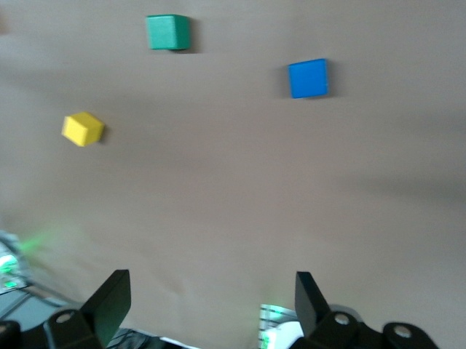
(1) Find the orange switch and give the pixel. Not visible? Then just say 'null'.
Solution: null
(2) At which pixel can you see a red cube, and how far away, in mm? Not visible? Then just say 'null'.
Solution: null
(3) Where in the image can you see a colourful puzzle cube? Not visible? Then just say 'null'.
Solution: null
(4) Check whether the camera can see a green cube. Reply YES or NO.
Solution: YES
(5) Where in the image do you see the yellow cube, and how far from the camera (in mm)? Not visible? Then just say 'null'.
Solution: column 82, row 129, 575 mm
